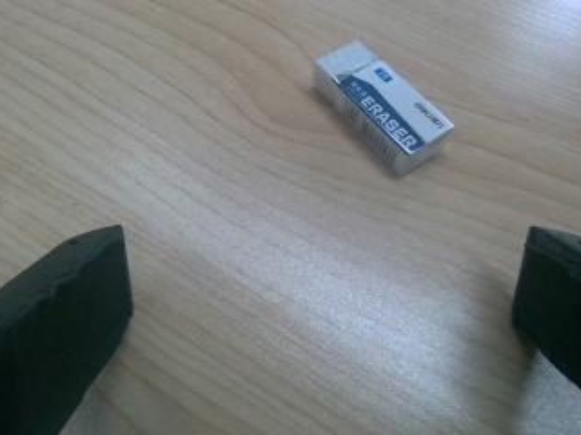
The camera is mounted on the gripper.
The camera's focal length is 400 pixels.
Operator: How far apart are the surface at 146,156 and the surface at 100,158 in real space, point to point, in centimeters?
Robot: approximately 1.4 cm
Operator: Is the gap between the camera and the surface at 120,165 smaller than 5.4 cm?
Robot: no
Operator: Which is closer to where the photo was taken from, the surface at 365,28 or the surface at 146,156?
Robot: the surface at 146,156
Operator: Please tell me the depth of the surface at 177,171 as seen from the camera. [centimeters]
Robot: approximately 11.5 cm
Operator: Would you say the surface at 31,202 sits under 20 cm away from the camera?
Robot: yes
Operator: Estimate the distance between the camera and the surface at 431,167. [centimeters]
Robot: approximately 11.6 cm
Operator: Give the depth of the surface at 100,158 relative to the camera. [centimeters]
Robot: approximately 11.7 cm
